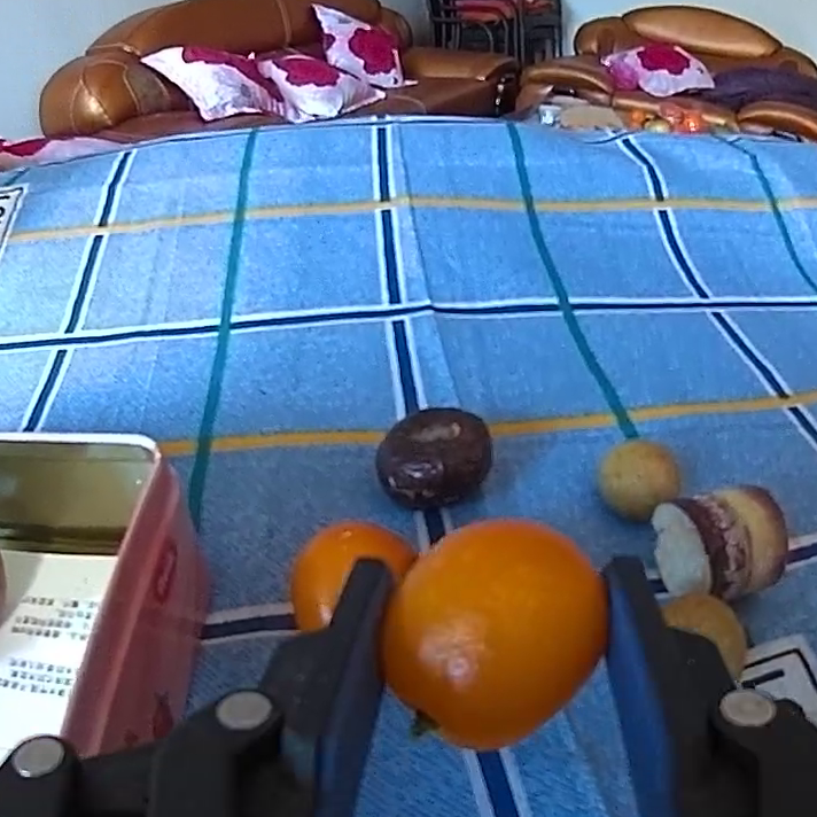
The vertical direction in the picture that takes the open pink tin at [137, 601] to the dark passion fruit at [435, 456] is up.
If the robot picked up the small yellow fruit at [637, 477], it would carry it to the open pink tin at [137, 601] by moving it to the left in the frame.
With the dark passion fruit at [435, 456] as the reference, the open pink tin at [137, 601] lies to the left in the picture.
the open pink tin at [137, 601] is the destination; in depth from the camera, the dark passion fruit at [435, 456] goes closer
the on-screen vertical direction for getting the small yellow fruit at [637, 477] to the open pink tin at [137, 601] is down
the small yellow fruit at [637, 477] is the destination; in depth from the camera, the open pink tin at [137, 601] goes farther
